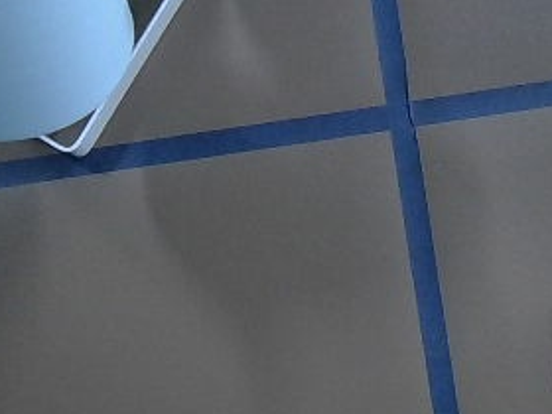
How much distance lies between point (x=219, y=215) and point (x=482, y=50), point to point?
a: 12.0 centimetres b: 52.0 centimetres c: 19.6 centimetres d: 31.9 centimetres
a
Please tell me the depth of point (x=482, y=50) as seen from the camera.
a: 75.0 centimetres b: 35.8 centimetres
b
If I'm looking through this camera, how far away is point (x=71, y=211)?
a: 36.6 centimetres b: 12.0 centimetres c: 6.9 centimetres d: 20.9 centimetres
a
In this image, is point (x=340, y=302) over 20 centimetres away from the camera?
a: Yes b: No
a
Give me the range from the camera to point (x=213, y=107).
a: 36.5 centimetres b: 61.9 centimetres c: 178.1 centimetres d: 105.0 centimetres
a
In this picture, how far from the camera is point (x=58, y=154)?
a: 36.9 centimetres b: 80.6 centimetres c: 176.3 centimetres
a
From the camera, how far is point (x=137, y=77)?
a: 155.3 centimetres b: 75.7 centimetres c: 36.9 centimetres d: 18.0 centimetres
c
Tell me the distance from the viewpoint to point (x=219, y=215).
a: 105.1 centimetres b: 61.5 centimetres c: 36.0 centimetres
c
